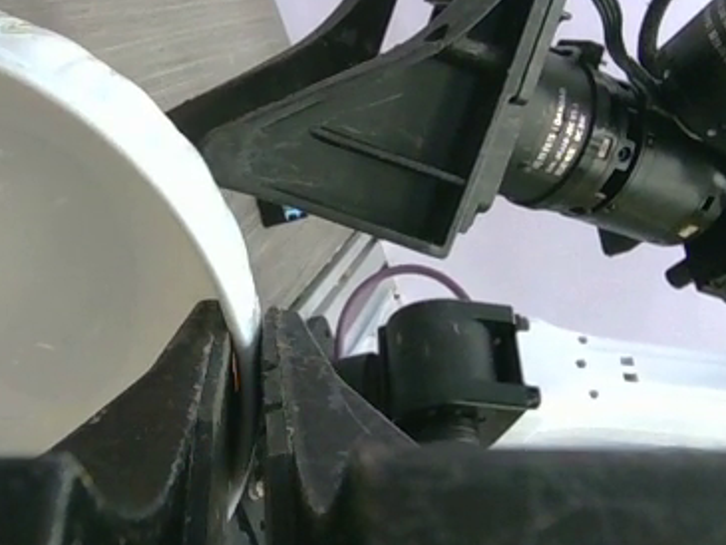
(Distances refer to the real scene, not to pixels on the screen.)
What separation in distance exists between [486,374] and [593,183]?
190 mm

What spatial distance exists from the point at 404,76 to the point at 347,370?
1.014ft

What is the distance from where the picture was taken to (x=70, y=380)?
0.18 metres

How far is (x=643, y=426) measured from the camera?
50.3 cm

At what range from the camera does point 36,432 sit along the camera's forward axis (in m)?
0.18

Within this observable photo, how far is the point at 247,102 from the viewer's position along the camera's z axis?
1.054 feet

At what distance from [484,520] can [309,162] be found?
0.23 meters

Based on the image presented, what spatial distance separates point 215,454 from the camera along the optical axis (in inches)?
3.17

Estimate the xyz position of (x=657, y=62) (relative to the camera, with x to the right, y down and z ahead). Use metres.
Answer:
(0.106, -0.077, 0.322)

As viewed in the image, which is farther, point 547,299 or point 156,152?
point 547,299

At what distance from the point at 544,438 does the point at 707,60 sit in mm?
254

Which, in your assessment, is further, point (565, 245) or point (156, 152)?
point (565, 245)

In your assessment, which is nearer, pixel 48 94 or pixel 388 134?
pixel 48 94

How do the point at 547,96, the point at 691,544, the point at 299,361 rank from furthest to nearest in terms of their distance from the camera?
1. the point at 547,96
2. the point at 299,361
3. the point at 691,544

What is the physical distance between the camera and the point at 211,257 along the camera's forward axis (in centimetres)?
12.8

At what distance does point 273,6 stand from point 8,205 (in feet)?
2.00

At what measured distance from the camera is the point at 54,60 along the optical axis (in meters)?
0.13

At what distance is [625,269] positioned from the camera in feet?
2.61

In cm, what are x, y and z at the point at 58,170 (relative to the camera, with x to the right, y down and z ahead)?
(-6.0, -2.0, 16.2)

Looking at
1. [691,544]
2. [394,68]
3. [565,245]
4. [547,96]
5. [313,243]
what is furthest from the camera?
[565,245]

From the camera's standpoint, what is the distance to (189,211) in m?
0.13

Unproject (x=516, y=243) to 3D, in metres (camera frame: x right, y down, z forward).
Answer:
(0.137, -0.028, 0.809)

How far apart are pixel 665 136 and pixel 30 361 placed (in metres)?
0.24
